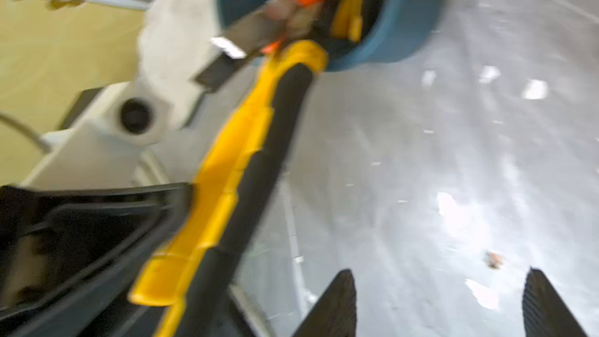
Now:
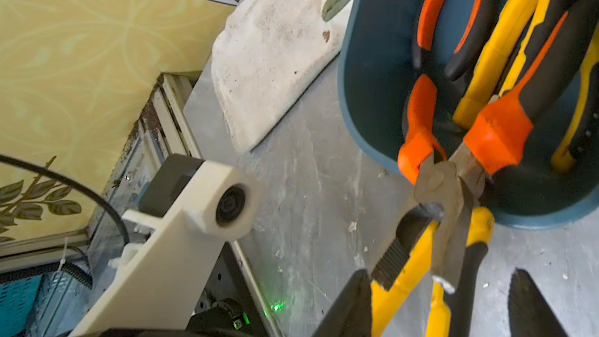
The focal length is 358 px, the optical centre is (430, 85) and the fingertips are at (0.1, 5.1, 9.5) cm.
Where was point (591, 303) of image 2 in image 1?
[447, 145]
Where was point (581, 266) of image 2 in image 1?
[436, 117]
